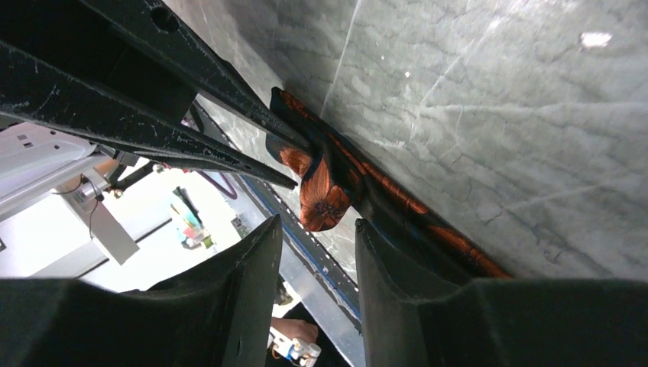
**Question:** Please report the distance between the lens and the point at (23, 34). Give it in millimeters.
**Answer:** 109

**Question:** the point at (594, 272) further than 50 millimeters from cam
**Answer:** yep

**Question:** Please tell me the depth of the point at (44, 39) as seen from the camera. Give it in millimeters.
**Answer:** 114

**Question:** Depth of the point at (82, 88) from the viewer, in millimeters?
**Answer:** 114

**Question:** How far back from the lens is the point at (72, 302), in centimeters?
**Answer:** 3.3

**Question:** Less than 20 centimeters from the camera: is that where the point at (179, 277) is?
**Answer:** yep

